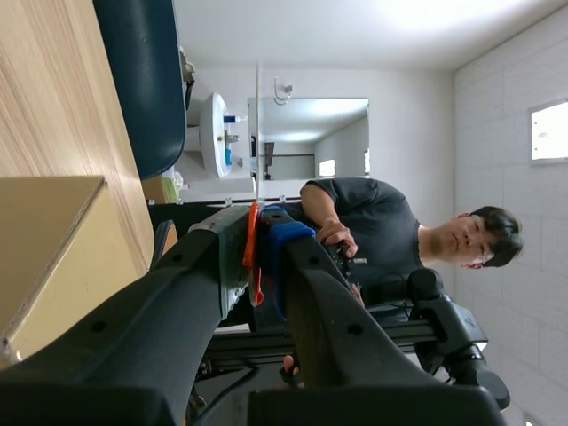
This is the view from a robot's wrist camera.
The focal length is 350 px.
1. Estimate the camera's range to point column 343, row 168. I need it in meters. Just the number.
2.87
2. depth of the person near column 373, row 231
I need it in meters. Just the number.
1.12
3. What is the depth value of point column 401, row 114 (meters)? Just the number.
2.69
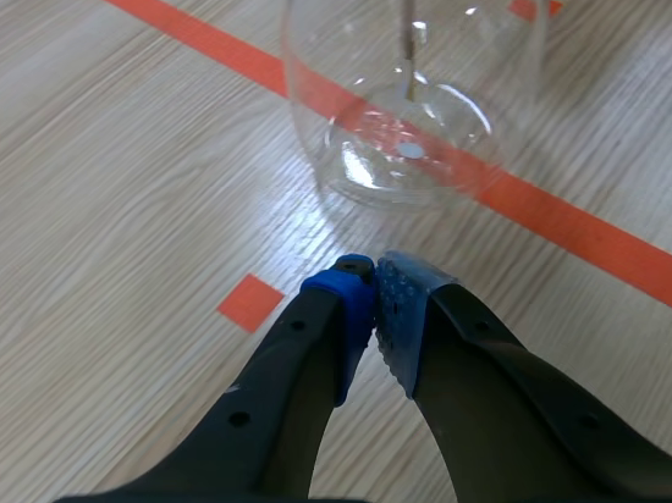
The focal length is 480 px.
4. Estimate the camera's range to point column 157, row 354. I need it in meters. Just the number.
0.19
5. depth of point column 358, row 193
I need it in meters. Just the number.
0.21
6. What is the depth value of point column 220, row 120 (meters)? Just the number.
0.24
